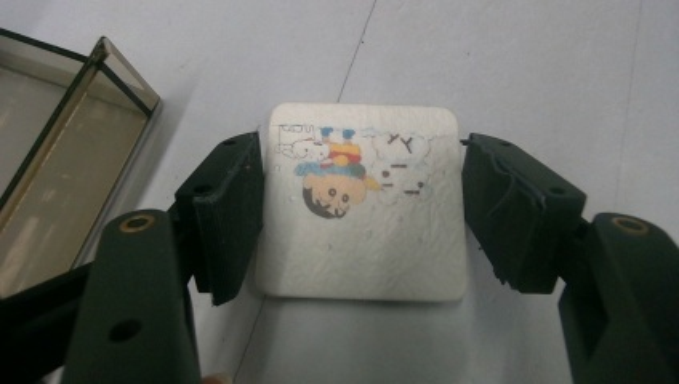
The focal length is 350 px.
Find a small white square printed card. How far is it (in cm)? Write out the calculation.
Location: (361, 239)
Edge pixels: (265, 199), (462, 204)
Span in the image = sqrt((462 - 265)^2 + (204 - 199)^2) = 197 px
True span: about 5.1 cm
Distance from the camera = focal length * true span / span in the image = 350 * 5.1 / 197 = 9.1 cm
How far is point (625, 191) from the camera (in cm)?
10.7
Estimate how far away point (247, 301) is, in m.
0.097
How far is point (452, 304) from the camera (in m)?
0.097
